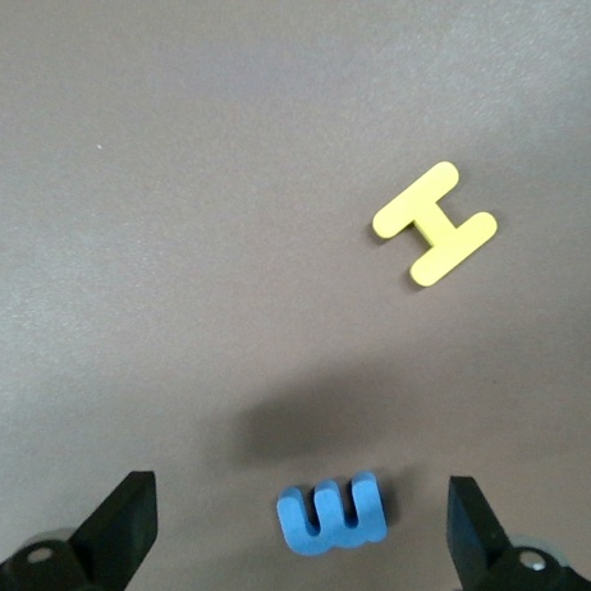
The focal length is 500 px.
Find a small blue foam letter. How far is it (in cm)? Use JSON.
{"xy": [339, 531], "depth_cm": 17.4}
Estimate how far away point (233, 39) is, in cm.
15.7
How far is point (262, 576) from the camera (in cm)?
18.4
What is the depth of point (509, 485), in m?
0.18
